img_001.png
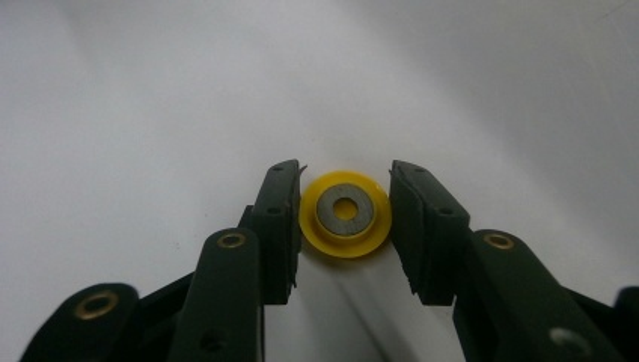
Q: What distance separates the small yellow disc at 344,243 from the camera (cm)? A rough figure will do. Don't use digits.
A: ten centimetres
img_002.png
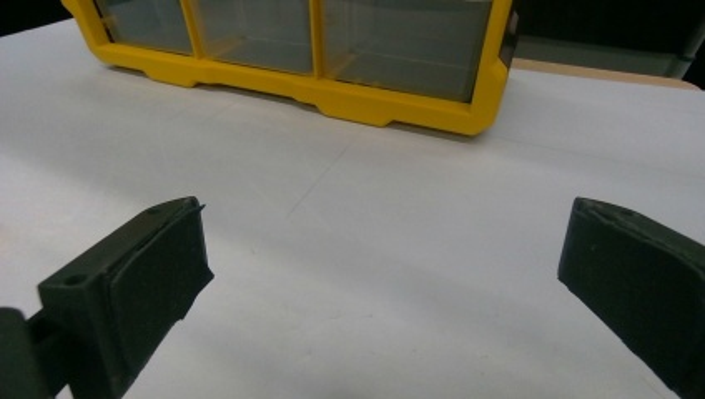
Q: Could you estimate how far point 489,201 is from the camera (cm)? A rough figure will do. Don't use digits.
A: twenty-one centimetres
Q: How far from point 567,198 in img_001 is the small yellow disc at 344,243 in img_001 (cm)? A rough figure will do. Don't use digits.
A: eight centimetres
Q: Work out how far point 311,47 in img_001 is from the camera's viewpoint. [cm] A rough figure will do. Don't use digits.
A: fifteen centimetres
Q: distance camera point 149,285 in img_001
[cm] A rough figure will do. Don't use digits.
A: ten centimetres
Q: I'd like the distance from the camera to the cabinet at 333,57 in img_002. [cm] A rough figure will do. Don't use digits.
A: twenty-seven centimetres
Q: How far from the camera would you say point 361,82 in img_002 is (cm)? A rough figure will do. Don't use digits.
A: twenty-seven centimetres
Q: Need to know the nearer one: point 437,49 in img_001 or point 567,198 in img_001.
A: point 567,198 in img_001
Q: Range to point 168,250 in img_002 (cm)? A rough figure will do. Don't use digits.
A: seven centimetres
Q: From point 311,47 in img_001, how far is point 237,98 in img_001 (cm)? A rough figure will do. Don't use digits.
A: four centimetres
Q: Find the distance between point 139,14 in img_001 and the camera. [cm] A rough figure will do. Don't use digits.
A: sixteen centimetres
